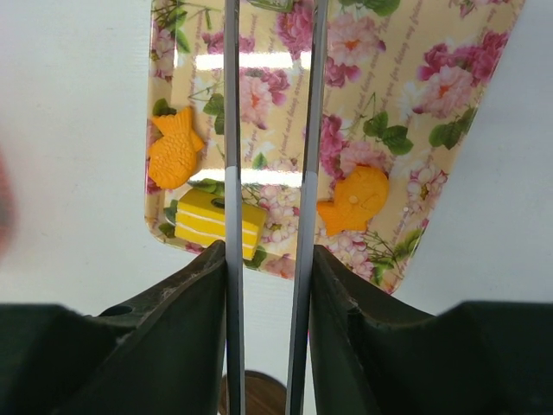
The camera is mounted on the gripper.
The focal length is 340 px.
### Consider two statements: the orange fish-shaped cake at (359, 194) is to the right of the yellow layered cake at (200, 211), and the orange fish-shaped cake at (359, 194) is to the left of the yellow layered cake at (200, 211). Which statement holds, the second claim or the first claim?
The first claim

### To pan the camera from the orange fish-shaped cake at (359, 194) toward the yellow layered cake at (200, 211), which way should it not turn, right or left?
Right

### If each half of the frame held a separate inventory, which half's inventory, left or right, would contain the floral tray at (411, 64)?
Right

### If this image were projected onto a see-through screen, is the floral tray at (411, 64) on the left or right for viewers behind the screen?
Left

